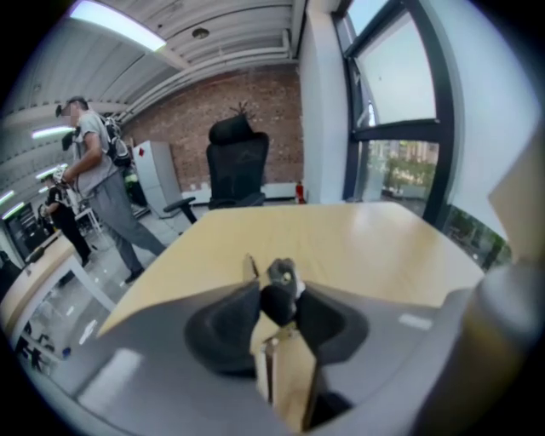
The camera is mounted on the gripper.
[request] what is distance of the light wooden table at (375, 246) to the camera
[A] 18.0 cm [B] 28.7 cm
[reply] A
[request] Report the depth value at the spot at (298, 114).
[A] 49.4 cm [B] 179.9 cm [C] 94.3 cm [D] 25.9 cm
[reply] B
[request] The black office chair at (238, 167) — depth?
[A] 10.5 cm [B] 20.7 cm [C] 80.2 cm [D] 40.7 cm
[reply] C
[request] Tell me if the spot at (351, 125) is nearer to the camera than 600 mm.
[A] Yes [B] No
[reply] B
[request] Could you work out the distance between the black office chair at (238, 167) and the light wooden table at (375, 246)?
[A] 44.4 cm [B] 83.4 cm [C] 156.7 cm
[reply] B
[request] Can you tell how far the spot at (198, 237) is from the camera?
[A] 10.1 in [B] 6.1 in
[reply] A
